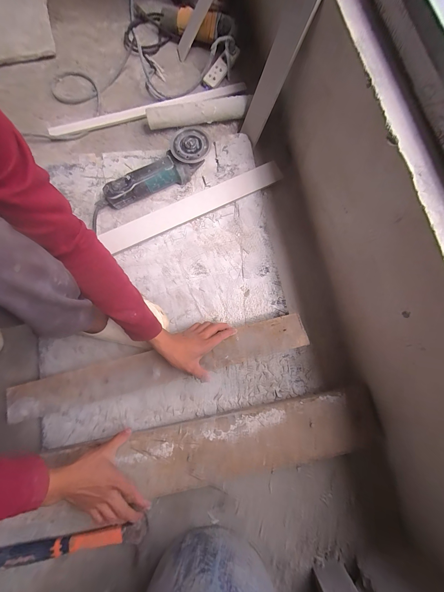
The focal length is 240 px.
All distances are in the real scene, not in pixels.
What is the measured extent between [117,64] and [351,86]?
704mm

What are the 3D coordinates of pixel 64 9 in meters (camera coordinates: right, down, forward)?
(-0.495, -0.905, 0.770)

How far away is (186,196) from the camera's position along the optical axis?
65.6 cm

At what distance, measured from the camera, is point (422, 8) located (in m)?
0.308

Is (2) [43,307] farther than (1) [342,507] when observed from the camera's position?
No

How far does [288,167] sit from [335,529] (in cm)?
86.7

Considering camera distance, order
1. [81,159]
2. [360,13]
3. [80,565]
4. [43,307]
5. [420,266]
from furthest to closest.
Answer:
[81,159], [80,565], [360,13], [420,266], [43,307]

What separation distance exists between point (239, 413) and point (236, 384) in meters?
0.069

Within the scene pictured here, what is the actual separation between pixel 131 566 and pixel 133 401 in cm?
31.0

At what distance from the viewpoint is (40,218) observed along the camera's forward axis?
0.847 feet

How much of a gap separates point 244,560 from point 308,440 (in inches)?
9.27

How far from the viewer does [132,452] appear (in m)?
0.500

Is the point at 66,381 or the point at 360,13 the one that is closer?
the point at 360,13

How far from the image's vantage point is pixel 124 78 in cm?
74.7

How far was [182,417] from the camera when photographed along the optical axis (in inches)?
21.59

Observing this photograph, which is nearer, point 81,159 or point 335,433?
point 335,433

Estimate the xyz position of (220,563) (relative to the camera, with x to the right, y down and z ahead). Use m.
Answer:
(-0.003, 0.453, 0.413)

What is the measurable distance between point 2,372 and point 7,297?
0.509m

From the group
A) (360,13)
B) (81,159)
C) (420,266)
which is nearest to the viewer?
(420,266)

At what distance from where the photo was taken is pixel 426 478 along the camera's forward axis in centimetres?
43.9

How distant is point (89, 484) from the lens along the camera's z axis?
1.387 feet

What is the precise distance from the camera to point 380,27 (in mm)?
382

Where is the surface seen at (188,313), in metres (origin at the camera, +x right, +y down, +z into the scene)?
(-0.084, 0.042, 0.603)
